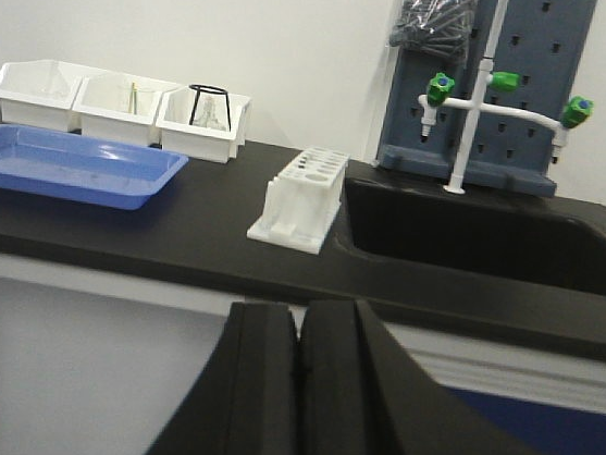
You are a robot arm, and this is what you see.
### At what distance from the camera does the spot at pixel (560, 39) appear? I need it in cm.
around 116.0cm

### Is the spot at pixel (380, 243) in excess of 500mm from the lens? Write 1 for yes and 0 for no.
1

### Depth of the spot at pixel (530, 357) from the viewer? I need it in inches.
around 24.8in

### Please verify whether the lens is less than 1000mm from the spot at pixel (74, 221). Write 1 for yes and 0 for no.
1

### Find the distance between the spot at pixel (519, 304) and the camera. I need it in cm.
around 66.1cm

